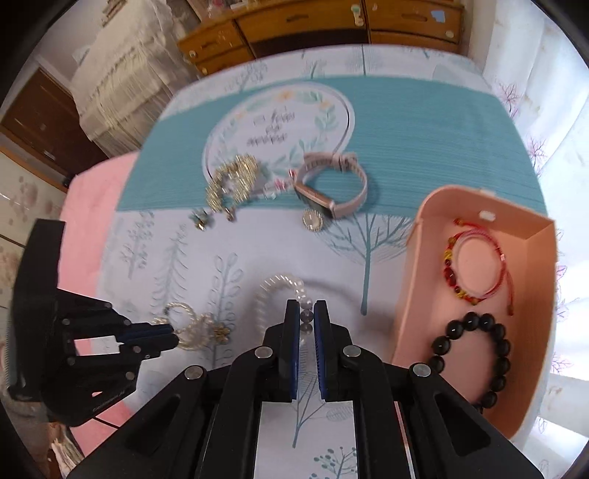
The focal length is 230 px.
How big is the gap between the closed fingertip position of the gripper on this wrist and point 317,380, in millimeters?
77

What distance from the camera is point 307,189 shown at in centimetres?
18.5

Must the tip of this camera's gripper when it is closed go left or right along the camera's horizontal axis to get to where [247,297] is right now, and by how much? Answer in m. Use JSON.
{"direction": "left", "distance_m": 0.053}

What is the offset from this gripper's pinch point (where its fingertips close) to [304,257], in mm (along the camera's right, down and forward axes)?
(-1, -34, 66)

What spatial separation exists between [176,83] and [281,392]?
4.435ft

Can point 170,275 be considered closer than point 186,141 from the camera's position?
Yes

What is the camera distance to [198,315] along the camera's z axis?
210 mm

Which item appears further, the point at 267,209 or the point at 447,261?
the point at 267,209

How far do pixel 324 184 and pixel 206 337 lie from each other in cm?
19.1

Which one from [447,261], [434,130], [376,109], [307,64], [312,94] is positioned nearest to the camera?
[447,261]

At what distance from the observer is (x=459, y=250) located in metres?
0.157

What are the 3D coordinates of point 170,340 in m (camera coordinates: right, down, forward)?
(-0.123, 0.080, 0.171)

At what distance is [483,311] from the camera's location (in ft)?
0.453

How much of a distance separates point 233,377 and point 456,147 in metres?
0.270

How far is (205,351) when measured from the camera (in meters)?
0.197

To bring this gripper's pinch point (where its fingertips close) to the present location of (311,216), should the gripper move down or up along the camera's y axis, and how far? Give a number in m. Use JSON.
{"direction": "up", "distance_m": 0.070}

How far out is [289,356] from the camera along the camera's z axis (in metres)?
0.075

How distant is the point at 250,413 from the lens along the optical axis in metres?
0.048

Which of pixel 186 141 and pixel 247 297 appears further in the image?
pixel 186 141

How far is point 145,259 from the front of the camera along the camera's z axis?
25.6 centimetres

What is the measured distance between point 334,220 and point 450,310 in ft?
0.413

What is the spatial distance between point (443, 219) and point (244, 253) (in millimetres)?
184

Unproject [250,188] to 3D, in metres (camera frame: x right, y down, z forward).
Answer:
(-0.055, -0.066, 0.218)

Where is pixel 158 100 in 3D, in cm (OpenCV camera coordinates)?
(-82.7, -86.9, 85.3)

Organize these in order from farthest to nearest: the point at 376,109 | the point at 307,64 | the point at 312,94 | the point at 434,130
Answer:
the point at 307,64, the point at 312,94, the point at 376,109, the point at 434,130

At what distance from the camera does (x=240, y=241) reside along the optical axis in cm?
21.8

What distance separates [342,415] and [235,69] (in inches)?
23.33
